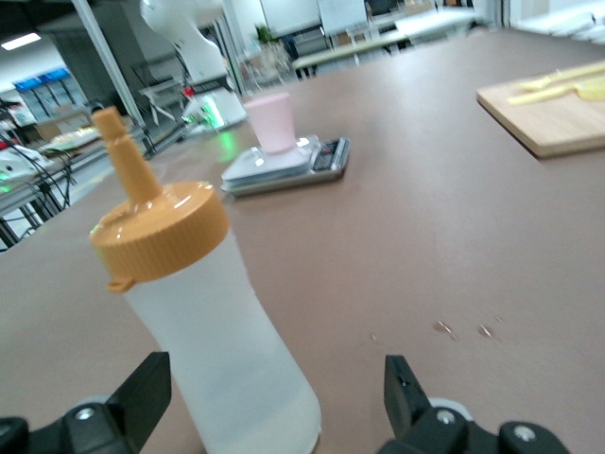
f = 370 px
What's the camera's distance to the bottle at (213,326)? 0.153 metres
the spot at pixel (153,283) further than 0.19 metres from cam No
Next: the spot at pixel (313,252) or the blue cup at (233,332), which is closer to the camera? I can't answer that: there isn't a blue cup in the photo.
